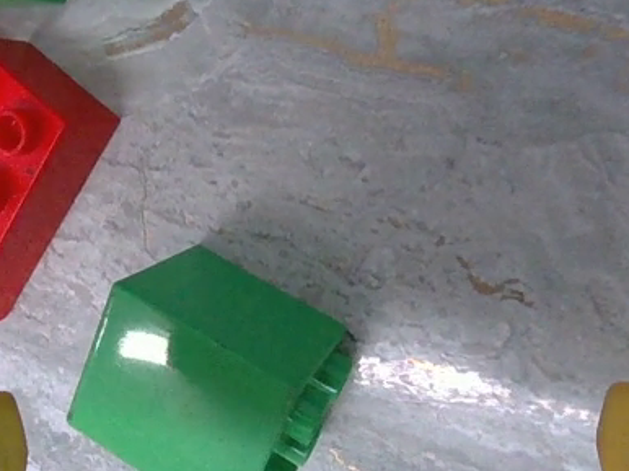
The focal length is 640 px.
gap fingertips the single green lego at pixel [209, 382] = 2cm.
